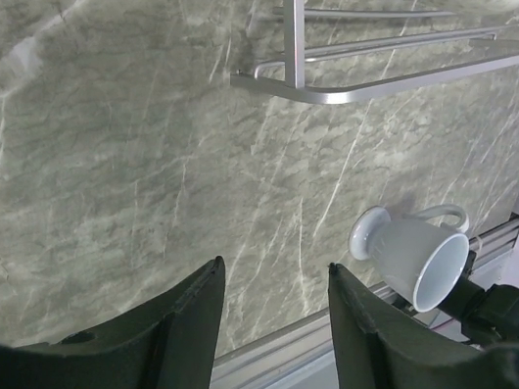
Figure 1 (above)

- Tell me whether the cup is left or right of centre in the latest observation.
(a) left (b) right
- (b) right
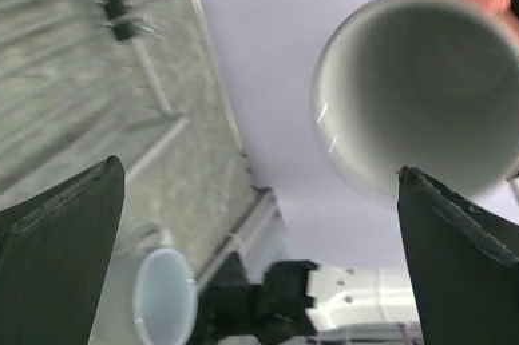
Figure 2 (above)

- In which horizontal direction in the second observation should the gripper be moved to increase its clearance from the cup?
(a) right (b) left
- (a) right
